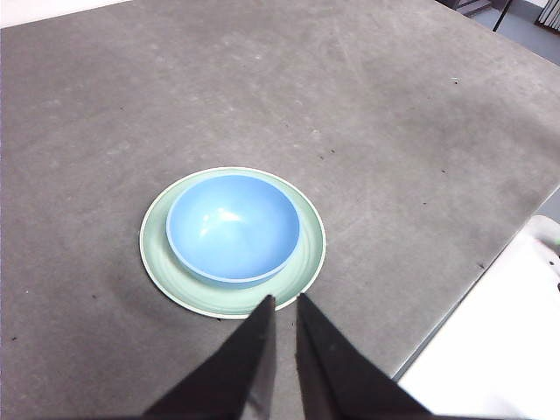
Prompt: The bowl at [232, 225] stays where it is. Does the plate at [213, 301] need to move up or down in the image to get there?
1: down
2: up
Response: 2

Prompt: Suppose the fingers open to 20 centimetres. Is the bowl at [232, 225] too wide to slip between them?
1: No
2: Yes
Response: 1

